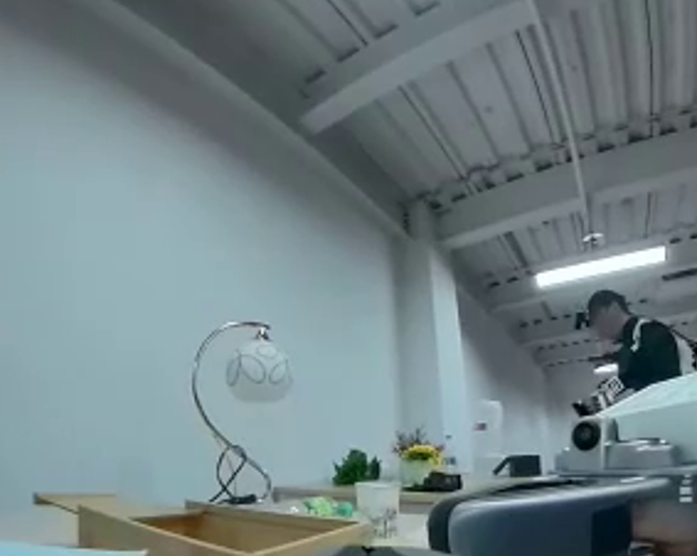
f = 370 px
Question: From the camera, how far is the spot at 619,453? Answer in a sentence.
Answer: It's 15.6 cm away.

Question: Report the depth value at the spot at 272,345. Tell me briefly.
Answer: Somewhere near 69.5 cm.

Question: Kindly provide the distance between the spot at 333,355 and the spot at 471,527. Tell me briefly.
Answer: Just about 185.1 cm.

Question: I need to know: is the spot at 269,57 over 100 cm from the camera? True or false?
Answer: true

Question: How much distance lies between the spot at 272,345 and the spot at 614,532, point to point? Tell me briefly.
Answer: About 64.8 cm, straight-line.

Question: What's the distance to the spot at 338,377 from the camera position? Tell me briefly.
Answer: Depth: 189.9 cm.

